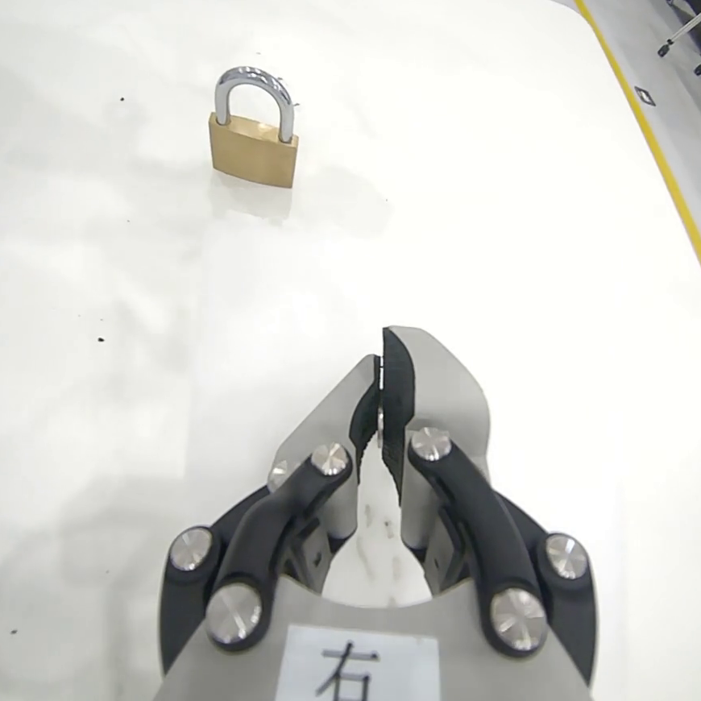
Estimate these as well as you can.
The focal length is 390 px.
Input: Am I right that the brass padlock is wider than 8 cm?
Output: No
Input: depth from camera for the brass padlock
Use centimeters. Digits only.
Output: 20.1
